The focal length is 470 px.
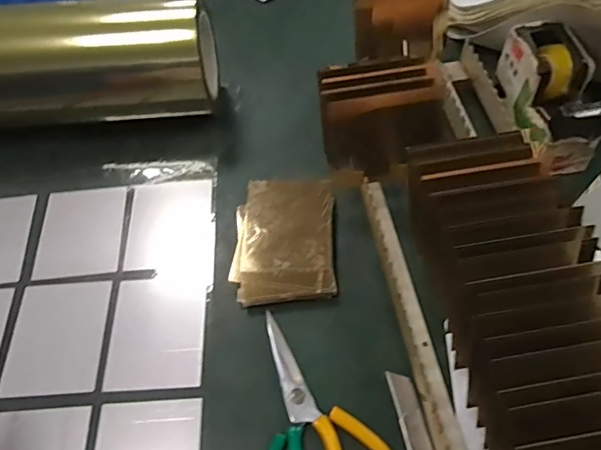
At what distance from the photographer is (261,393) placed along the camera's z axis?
14.51 inches

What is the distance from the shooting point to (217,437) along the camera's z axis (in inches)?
14.10

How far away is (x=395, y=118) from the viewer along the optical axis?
1.610ft

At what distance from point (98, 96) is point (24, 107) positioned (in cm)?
7.6

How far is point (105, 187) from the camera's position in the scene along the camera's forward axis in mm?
495

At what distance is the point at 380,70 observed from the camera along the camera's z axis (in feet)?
1.356

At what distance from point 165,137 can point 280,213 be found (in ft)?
0.562

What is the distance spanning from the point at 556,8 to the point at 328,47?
24.6 centimetres

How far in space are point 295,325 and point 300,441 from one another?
0.302 feet

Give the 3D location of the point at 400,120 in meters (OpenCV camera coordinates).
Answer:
(0.102, -0.106, 0.487)

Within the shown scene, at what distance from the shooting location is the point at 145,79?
50.2 cm

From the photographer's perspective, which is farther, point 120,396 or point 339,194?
point 339,194

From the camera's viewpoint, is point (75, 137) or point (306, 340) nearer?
point (306, 340)

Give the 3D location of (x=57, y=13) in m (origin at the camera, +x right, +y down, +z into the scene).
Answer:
(-0.236, -0.206, 0.472)

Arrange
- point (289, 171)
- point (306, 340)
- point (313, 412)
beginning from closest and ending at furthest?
point (313, 412) < point (306, 340) < point (289, 171)

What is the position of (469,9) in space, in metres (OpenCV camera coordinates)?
(0.197, -0.249, 0.556)

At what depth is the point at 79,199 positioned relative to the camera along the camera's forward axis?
488 mm

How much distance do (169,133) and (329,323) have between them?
27.5 cm

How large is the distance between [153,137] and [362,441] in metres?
0.374

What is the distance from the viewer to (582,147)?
44.5 cm

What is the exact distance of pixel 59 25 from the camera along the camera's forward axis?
473mm

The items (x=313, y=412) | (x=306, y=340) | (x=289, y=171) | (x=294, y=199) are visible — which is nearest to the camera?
(x=313, y=412)

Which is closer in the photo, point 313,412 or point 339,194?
point 313,412
